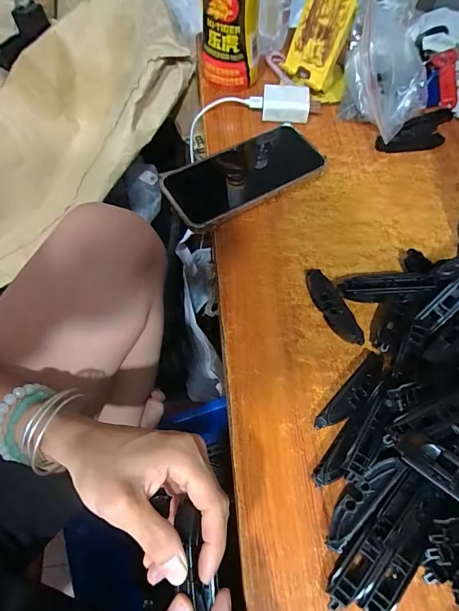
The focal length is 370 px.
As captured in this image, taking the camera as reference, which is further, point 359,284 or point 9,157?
point 9,157

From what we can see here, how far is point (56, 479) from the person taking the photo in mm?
375

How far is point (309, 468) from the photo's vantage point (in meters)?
0.27

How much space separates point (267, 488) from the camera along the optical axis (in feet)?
0.85

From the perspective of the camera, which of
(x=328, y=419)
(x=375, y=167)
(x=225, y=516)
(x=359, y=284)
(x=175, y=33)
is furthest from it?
(x=175, y=33)

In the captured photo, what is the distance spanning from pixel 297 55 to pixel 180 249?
0.35m

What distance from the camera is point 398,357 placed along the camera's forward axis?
0.29 m

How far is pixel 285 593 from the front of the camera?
0.23 metres

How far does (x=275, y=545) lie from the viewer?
0.792 feet

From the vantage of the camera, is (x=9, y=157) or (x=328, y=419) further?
(x=9, y=157)

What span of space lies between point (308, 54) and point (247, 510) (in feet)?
1.61

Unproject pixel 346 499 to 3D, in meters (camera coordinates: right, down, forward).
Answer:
(0.080, 0.135, 0.238)

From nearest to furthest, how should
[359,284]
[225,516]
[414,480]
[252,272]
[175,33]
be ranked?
[225,516]
[414,480]
[359,284]
[252,272]
[175,33]

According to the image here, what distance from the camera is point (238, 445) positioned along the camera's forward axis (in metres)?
0.28

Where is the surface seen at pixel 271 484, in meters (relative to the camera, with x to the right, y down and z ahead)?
(0.031, 0.135, 0.261)

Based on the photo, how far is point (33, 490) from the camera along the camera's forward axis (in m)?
0.36

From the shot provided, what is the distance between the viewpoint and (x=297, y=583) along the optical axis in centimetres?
22.9

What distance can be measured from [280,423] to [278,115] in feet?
1.18

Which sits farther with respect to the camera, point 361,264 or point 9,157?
point 9,157

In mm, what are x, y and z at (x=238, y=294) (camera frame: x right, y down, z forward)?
(10, -8, 353)

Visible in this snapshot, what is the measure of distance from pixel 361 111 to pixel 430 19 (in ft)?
0.70

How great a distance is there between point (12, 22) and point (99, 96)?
0.67 meters

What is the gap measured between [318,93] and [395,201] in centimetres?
17.6
